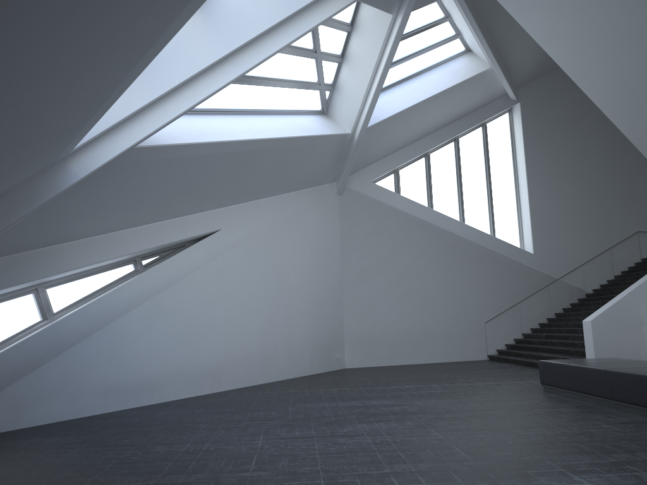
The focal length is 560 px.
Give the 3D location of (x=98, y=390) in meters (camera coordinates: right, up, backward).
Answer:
(-3.81, -2.51, -9.48)

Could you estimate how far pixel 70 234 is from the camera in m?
9.62

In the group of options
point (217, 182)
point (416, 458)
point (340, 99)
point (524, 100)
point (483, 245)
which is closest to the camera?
point (416, 458)

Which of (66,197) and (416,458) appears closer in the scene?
(416,458)

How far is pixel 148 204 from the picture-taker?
35.7ft

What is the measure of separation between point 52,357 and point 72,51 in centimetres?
674

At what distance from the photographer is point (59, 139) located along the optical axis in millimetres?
6352

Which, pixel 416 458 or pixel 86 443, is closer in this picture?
pixel 416 458

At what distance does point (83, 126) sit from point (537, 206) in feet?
59.2

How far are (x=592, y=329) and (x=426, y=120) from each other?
916 centimetres

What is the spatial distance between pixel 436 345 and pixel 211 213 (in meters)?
9.57

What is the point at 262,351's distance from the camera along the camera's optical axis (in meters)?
13.8

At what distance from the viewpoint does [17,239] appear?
8693mm

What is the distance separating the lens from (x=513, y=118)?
71.6ft

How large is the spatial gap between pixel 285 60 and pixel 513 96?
11.1 metres

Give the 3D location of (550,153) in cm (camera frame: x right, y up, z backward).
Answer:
(875, 342, -2159)

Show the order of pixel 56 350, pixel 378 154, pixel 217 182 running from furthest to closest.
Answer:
1. pixel 378 154
2. pixel 217 182
3. pixel 56 350

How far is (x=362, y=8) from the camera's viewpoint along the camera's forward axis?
561 inches

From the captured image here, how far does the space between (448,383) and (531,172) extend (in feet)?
38.0

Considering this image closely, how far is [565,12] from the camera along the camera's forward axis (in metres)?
11.8

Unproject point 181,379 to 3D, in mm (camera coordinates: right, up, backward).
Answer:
(-2847, -2746, -11247)

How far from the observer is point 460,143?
2103cm

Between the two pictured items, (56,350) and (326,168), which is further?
(326,168)
